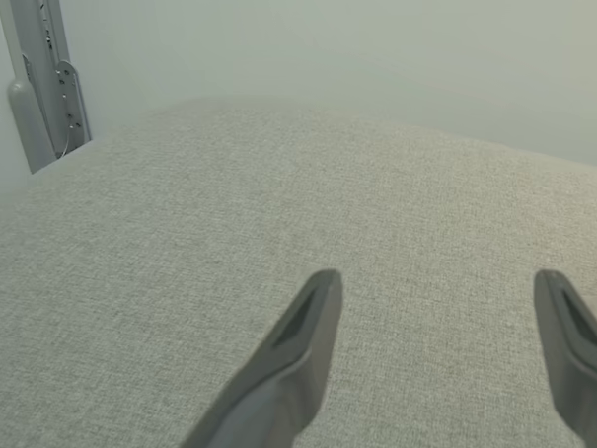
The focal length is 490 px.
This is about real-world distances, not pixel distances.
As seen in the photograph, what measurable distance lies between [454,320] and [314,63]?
0.64 metres

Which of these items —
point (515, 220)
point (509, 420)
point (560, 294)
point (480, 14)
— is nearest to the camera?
point (560, 294)

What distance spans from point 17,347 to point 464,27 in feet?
2.22

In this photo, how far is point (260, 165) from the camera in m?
0.39

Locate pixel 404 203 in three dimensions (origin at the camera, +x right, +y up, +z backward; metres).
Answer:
(0.074, 0.015, -0.338)

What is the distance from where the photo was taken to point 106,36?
89.1 centimetres

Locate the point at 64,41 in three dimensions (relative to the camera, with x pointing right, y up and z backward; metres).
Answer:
(-0.374, 0.298, -0.918)

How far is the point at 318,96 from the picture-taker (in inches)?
32.33

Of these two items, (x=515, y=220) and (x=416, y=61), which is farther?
(x=416, y=61)

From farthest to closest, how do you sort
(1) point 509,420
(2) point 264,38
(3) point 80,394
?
(2) point 264,38 → (3) point 80,394 → (1) point 509,420

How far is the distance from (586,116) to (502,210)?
491 mm

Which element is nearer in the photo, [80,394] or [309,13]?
[80,394]

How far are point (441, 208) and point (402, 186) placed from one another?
3.9 cm

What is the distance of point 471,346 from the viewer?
0.23 meters

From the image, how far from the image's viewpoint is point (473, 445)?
0.625 feet

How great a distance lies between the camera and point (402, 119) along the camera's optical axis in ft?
2.61

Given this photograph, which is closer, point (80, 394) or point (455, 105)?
point (80, 394)

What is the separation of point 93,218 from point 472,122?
610 millimetres

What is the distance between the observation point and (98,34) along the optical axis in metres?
0.89

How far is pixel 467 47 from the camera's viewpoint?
709 millimetres

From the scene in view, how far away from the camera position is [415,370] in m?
0.22

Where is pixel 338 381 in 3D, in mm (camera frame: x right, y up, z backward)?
(18, -72, -219)

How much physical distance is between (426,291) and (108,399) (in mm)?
159
